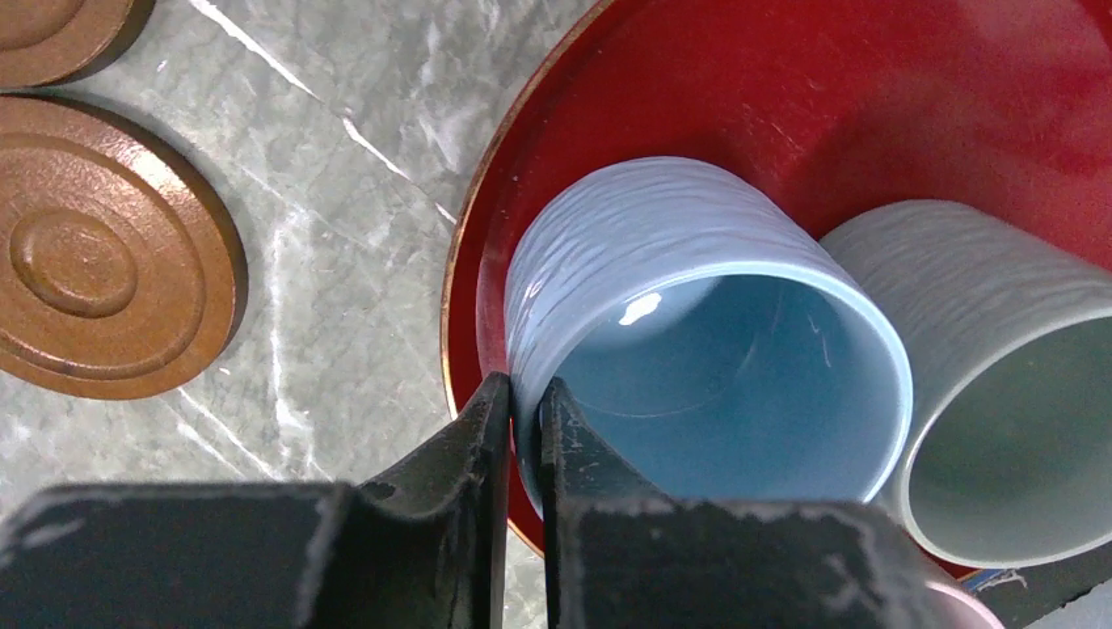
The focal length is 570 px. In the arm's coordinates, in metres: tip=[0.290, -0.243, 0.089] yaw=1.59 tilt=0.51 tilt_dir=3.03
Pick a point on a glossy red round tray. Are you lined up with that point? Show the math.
Glossy red round tray: at (870, 104)
Going straight down, the gripper lands at: (526, 291)
Error right in the picture ~ 0.120 m
Error up in the picture ~ 0.069 m
Picture right, in the arm's axes = (cos(yaw), sin(yaw)) = (cos(1.59), sin(1.59)) = (-0.019, 1.000)
Picture up, in the arm's axes = (-sin(yaw), cos(yaw)) = (-1.000, -0.019)
Move = error right * picture right + error up * picture up = 0.120 * (-0.019, 1.000) + 0.069 * (-1.000, -0.019) = (-0.071, 0.119) m
Target = tip + move = (0.290, -0.243) + (-0.071, 0.119) = (0.219, -0.124) m
Distance to move = sqrt((-0.071)**2 + 0.119**2) = 0.139 m
Lined up (within 0.02 m)? 0.139 >= 0.02, so no
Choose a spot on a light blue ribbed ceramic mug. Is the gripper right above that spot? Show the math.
Light blue ribbed ceramic mug: at (724, 350)
Going straight down, the gripper lands at: (526, 291)
Error right in the picture ~ 0.069 m
Error up in the picture ~ -0.012 m
Picture right, in the arm's axes = (cos(yaw), sin(yaw)) = (cos(1.59), sin(1.59)) = (-0.019, 1.000)
Picture up, in the arm's axes = (-sin(yaw), cos(yaw)) = (-1.000, -0.019)
Move = error right * picture right + error up * picture up = 0.069 * (-0.019, 1.000) + (-0.012) * (-1.000, -0.019) = (0.011, 0.069) m
Target = tip + move = (0.290, -0.243) + (0.011, 0.069) = (0.301, -0.174) m
Distance to move = sqrt(0.011**2 + 0.069**2) = 0.070 m
Lined up (within 0.02 m)? 0.070 >= 0.02, so no
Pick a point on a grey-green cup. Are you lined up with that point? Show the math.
Grey-green cup: at (994, 304)
Going straight down, the gripper lands at: (526, 291)
Error right in the picture ~ 0.121 m
Error up in the picture ~ 0.021 m, after correcting for the viewing angle (in raw pixels, the point is below the landing spot)
Picture right, in the arm's axes = (cos(yaw), sin(yaw)) = (cos(1.59), sin(1.59)) = (-0.019, 1.000)
Picture up, in the arm's axes = (-sin(yaw), cos(yaw)) = (-1.000, -0.019)
Move = error right * picture right + error up * picture up = 0.121 * (-0.019, 1.000) + 0.021 * (-1.000, -0.019) = (-0.023, 0.121) m
Target = tip + move = (0.290, -0.243) + (-0.023, 0.121) = (0.267, -0.122) m
Distance to move = sqrt((-0.023)**2 + 0.121**2) = 0.123 m
Lined up (within 0.02 m)? 0.123 >= 0.02, so no
